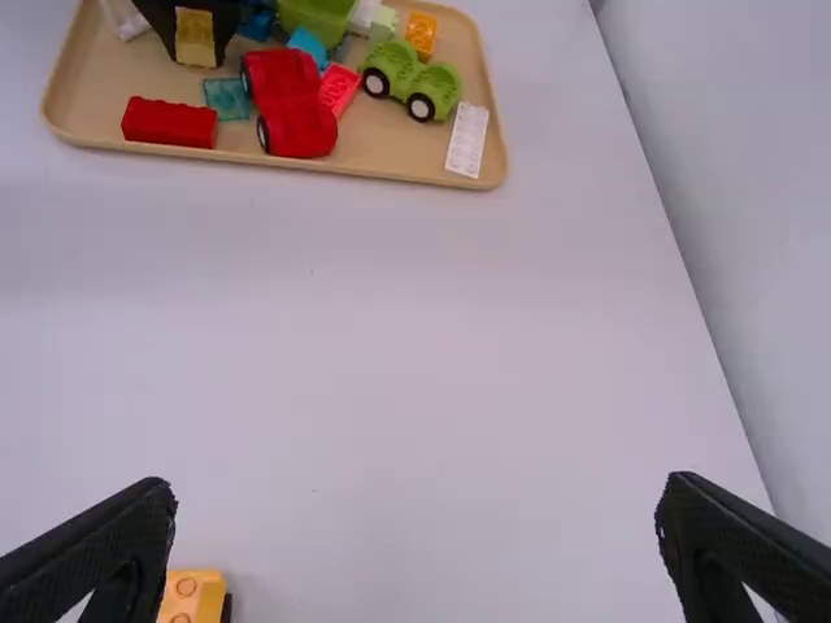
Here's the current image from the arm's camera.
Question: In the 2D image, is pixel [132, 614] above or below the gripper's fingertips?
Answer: below

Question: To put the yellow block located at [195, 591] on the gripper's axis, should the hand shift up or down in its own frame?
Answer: down

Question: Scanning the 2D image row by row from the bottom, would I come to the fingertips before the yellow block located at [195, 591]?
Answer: no

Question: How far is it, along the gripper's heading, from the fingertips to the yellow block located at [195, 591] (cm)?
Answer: 9.4 cm

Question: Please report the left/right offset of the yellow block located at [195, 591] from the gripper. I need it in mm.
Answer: 110 mm left

